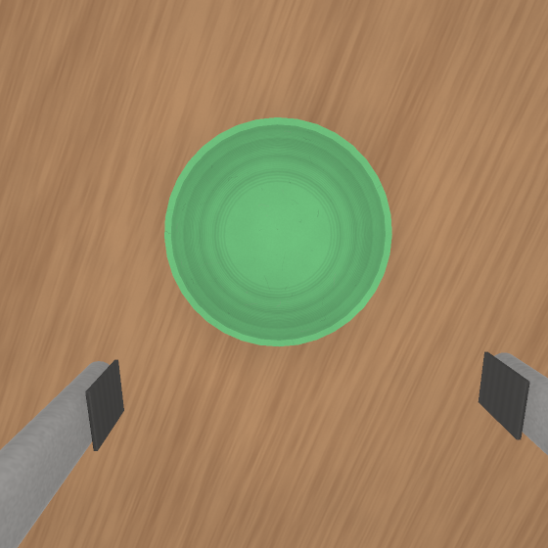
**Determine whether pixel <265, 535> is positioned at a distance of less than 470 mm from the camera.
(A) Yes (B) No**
A

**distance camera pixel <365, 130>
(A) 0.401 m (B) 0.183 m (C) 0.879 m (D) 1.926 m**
B

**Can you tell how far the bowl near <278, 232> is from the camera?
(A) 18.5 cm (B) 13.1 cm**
A

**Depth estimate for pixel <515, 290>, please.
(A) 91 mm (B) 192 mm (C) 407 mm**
B

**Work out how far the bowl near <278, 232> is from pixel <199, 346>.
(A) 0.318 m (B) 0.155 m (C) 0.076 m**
C

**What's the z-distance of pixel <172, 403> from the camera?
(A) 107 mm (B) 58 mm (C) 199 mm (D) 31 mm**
C

